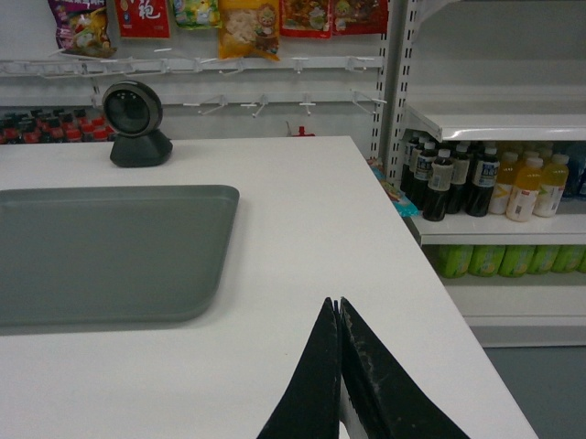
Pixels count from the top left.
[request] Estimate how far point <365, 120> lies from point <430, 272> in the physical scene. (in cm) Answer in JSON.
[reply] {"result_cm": 92.7}
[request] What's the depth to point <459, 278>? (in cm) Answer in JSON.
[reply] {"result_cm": 124.6}
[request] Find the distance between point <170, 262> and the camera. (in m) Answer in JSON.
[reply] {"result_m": 0.377}
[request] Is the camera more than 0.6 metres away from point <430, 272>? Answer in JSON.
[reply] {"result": false}
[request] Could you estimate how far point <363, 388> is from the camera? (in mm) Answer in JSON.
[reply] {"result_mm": 72}
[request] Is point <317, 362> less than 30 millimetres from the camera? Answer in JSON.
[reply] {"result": false}
